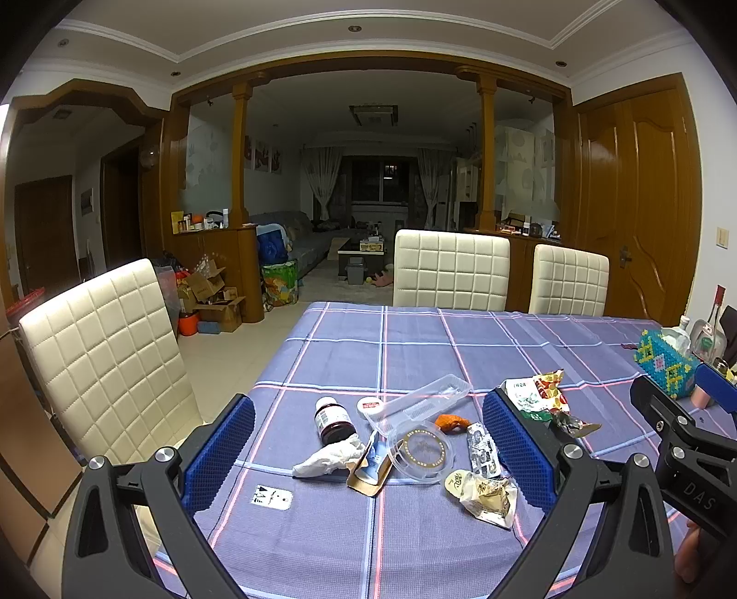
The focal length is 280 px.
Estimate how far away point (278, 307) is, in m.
2.751
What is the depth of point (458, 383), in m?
0.429
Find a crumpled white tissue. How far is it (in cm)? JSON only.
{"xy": [328, 460], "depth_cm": 26.4}
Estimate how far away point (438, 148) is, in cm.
458.6
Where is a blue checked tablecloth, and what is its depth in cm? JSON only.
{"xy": [414, 341], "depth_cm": 59.5}
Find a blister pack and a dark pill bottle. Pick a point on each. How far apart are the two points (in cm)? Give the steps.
Blister pack: at (482, 451), depth ≈ 28.6 cm
Dark pill bottle: at (332, 419), depth ≈ 31.6 cm
Gap across the image ≈ 18.0 cm
Depth gap = 31.6 − 28.6 = 3.0 cm
Total distance = √(gap across the image² + depth gap²) = √(18.0² + 3.0²) = 18.2 cm
